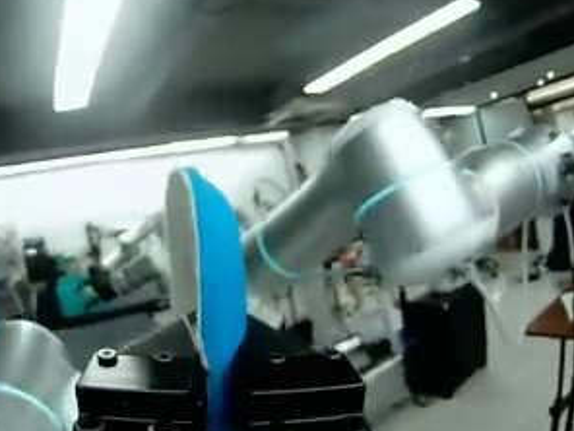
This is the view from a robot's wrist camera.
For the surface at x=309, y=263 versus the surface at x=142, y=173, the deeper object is the surface at x=142, y=173.
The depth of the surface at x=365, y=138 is 0.40 m.
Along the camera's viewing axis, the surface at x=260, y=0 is 3.34 m out.
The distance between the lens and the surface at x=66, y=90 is 2.76 m.
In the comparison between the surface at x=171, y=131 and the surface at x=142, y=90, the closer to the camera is the surface at x=142, y=90.
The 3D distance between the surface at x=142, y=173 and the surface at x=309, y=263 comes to 5.31 m.
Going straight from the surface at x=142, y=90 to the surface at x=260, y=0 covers 1.75 m.
